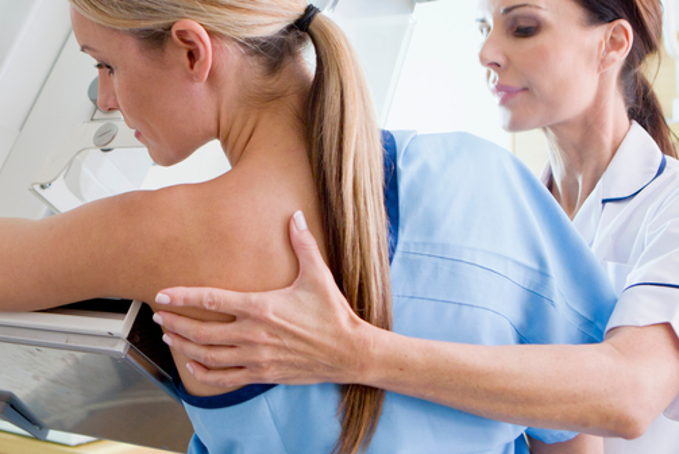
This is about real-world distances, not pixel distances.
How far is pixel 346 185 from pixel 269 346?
5.6 inches

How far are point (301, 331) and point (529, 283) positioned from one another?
0.75ft

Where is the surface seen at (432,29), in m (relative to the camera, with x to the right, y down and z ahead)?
(0.28, -0.60, 2.96)

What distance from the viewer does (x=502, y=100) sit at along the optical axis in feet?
4.08

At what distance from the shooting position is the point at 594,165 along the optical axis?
4.12 ft

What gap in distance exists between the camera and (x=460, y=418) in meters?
0.84

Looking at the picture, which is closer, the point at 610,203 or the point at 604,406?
the point at 604,406

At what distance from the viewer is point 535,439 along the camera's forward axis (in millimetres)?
1039

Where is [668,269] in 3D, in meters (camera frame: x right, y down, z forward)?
(0.30, 0.04, 0.94)

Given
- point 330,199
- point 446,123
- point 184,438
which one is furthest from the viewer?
point 446,123

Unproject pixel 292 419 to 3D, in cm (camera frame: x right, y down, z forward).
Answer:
(-4, 15, 80)

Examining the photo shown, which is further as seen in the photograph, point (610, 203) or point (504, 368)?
point (610, 203)

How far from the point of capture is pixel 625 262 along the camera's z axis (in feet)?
3.74

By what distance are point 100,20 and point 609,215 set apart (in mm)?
653

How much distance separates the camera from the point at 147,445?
1.16m

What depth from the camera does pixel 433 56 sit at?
296 cm

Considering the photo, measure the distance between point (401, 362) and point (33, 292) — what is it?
32 centimetres

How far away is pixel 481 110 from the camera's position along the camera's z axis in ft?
9.56

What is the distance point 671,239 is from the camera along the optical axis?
100cm

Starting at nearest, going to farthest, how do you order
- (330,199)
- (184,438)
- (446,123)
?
(330,199)
(184,438)
(446,123)

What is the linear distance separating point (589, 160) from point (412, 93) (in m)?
1.76

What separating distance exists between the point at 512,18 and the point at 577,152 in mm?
192

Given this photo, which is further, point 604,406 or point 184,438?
point 184,438
